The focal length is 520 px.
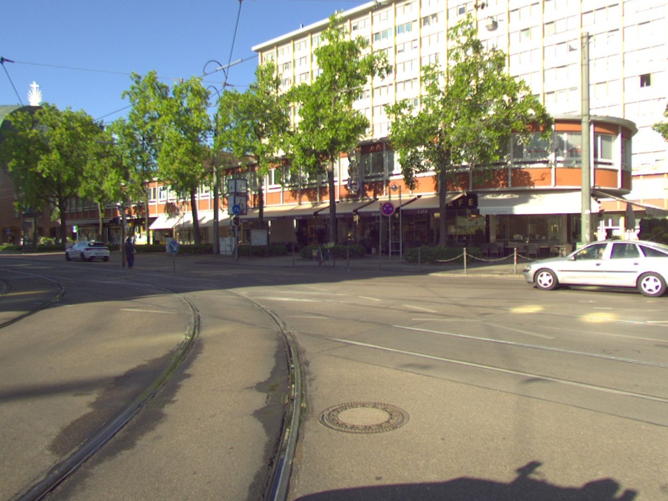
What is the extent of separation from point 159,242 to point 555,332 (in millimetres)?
52328

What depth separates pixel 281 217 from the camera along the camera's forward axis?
43.7 metres

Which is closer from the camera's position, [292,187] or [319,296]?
[319,296]

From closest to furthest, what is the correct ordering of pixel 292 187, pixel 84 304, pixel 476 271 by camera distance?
pixel 84 304 → pixel 476 271 → pixel 292 187

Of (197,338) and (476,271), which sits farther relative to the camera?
(476,271)

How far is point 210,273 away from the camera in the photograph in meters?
42.1

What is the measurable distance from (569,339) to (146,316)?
472 inches

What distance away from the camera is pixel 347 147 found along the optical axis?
107 feet

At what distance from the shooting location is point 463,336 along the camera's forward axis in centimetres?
1059

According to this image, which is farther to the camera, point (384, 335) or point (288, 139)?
point (288, 139)

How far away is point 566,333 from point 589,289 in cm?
363

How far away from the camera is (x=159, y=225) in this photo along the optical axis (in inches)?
2325

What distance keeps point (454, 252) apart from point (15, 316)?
29.6 metres

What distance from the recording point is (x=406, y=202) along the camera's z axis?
98.5 feet

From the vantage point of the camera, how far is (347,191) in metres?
36.5

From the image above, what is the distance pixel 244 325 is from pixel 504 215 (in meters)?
19.8

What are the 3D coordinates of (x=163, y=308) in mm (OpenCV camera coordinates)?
(-5852, 1929, 18159)

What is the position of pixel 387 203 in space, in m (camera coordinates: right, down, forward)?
(3.73, -3.17, 35.55)

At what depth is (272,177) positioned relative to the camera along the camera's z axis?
37.3 metres

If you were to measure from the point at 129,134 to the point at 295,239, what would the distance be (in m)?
22.2

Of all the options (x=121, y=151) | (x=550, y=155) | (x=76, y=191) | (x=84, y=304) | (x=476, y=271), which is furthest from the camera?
(x=76, y=191)

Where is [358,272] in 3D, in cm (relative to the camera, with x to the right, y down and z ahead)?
(158, 134, 3300)

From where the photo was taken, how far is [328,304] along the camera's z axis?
17.5 meters
